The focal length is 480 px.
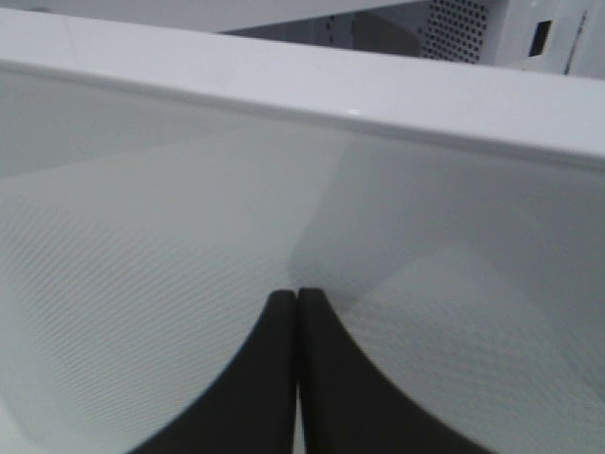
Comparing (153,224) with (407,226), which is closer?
(407,226)

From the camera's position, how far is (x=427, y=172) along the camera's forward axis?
0.310 ft

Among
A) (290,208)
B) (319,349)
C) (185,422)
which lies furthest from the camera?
(290,208)

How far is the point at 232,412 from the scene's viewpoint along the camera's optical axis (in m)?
0.07

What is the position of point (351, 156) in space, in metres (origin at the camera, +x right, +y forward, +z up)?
(0.010, 0.097, 0.014)

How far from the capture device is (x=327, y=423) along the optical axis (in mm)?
69

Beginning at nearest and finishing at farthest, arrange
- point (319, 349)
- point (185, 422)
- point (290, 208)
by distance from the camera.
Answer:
point (185, 422), point (319, 349), point (290, 208)

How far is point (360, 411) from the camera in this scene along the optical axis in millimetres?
71

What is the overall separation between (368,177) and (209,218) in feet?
0.14

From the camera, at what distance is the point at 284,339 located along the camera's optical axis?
0.09 m

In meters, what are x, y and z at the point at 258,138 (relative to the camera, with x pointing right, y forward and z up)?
(-0.009, 0.101, 0.019)

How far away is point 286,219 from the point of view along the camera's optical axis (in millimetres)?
112

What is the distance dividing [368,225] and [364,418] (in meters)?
0.05

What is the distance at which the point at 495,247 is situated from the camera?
10.0cm

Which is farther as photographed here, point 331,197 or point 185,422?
point 331,197

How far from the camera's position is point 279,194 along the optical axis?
0.354 ft

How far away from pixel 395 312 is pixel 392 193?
0.04 metres

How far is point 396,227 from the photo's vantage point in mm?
104

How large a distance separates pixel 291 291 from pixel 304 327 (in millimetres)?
18

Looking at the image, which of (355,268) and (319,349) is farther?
(355,268)

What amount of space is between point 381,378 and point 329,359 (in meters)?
0.01

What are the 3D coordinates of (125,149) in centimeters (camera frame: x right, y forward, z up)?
(-4.1, 11.3, 1.8)

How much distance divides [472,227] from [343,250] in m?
0.03
